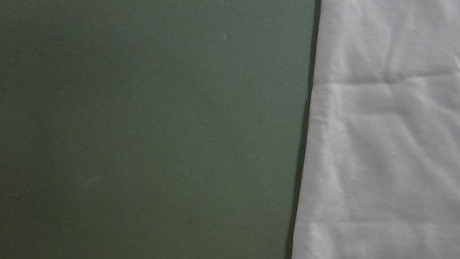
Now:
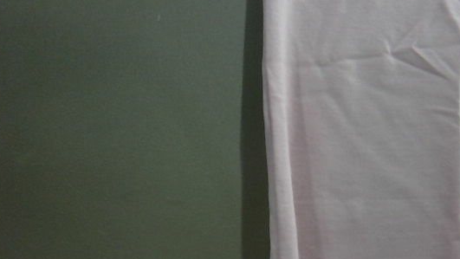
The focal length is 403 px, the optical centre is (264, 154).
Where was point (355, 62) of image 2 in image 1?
[424, 80]
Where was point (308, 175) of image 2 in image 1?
[376, 198]
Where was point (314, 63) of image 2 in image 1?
[381, 81]
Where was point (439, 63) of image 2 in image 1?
out of view
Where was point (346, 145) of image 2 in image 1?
[415, 167]
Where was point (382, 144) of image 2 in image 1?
[453, 166]
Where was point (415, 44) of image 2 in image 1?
out of view
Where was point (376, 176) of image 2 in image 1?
[447, 200]
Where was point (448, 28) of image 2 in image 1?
out of view
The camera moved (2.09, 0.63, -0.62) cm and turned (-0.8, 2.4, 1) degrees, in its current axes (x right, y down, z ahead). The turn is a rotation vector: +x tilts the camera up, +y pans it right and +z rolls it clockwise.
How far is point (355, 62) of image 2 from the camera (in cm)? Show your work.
In image 1: (424, 80)
Lens distortion: small
Without the rotation = (424, 80) rotated by (0.8, -2.4, -1) degrees = (404, 73)
Shift in x = 404 - 355 = 49 px
Pixels from centre = 404 - 264 = 140 px
Depth = (focal length · move right - pixels from centre · move ahead) / shift = (403 · 2.09 - 140 · (-0.62)) / 49 = (842.27 - (-86.8)) / 49 = 929.07 / 49 = 19.0 cm
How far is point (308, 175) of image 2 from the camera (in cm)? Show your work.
In image 1: (376, 198)
Lens distortion: small
Without the rotation = (376, 198) rotated by (0.8, -2.4, -1) degrees = (359, 190)
Shift in x = 359 - 308 = 51 px
Pixels from centre = 359 - 264 = 95 px
Depth = (focal length · move right - pixels from centre · move ahead) / shift = (403 · 2.09 - 95 · (-0.62)) / 51 = (842.27 - (-58.9)) / 51 = 901.17 / 51 = 17.7 cm
